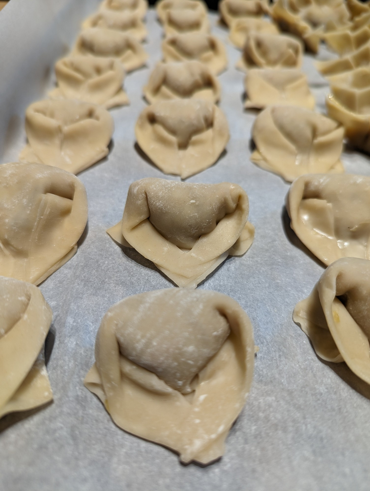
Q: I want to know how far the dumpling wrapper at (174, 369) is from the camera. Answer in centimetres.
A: 13.8
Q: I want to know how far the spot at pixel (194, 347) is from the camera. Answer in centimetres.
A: 13.8
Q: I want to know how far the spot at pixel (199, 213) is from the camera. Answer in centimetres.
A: 16.7
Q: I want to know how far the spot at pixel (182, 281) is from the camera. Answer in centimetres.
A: 16.5
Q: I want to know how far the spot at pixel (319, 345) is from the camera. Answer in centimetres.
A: 15.4
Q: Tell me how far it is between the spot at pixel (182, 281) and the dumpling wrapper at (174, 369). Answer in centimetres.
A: 3.5
